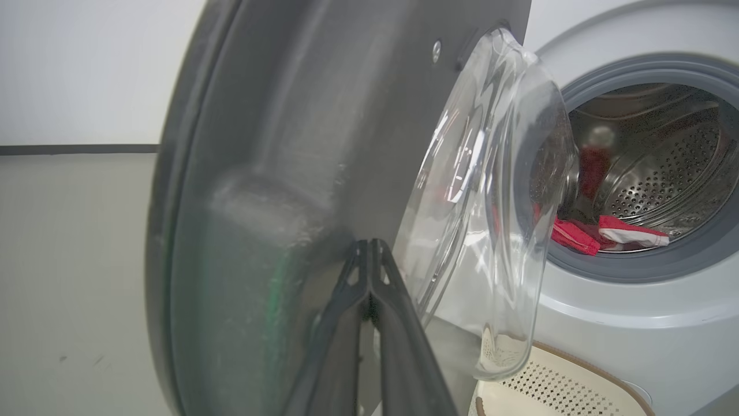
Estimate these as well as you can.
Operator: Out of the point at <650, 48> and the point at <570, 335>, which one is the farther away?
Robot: The point at <570, 335>
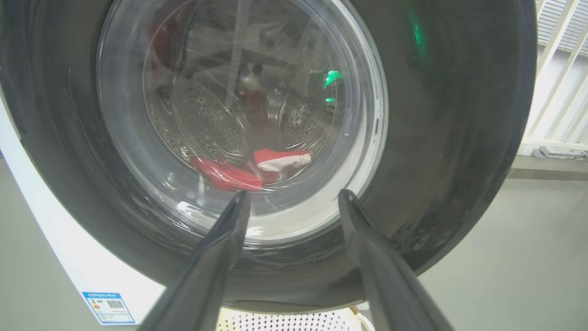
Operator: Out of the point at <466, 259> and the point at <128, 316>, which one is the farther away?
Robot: The point at <466, 259>
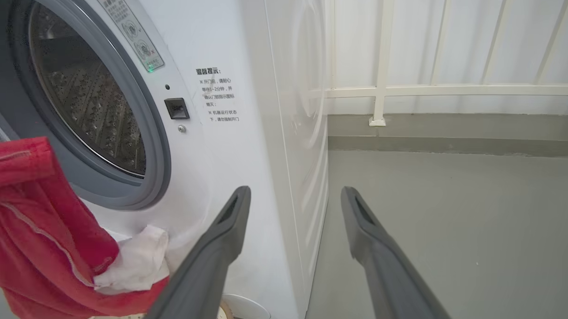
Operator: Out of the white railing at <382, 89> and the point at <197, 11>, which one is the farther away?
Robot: The white railing at <382, 89>
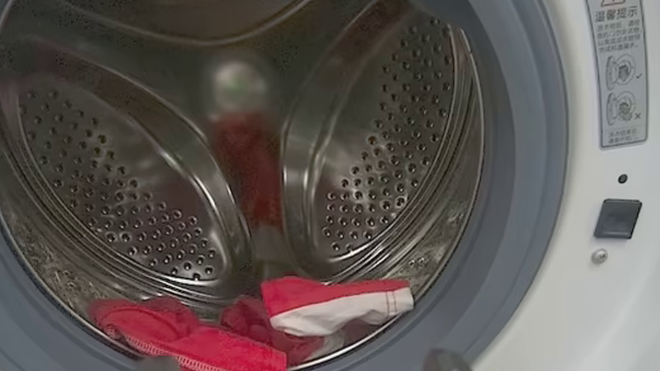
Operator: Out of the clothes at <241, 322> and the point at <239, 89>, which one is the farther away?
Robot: The point at <239, 89>
